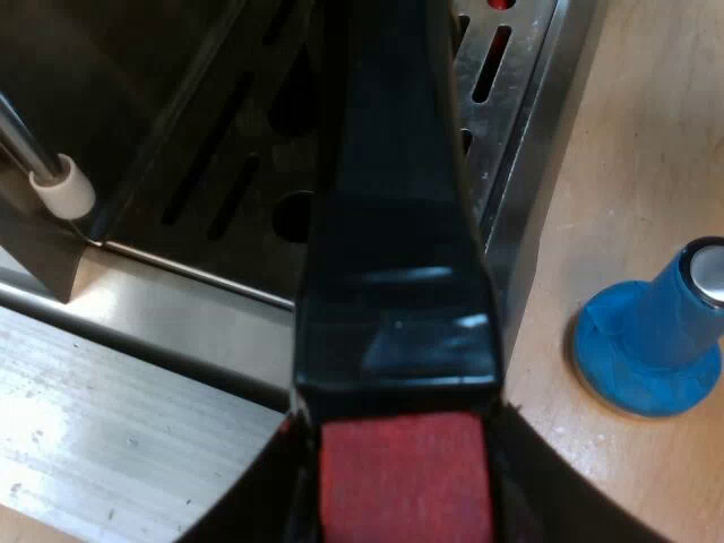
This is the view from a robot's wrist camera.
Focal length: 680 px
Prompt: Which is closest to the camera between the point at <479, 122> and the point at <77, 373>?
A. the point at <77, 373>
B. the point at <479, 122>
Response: A. the point at <77, 373>

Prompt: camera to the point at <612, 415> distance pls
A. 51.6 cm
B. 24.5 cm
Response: B. 24.5 cm

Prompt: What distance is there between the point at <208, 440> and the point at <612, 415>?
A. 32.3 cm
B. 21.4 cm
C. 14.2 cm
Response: C. 14.2 cm

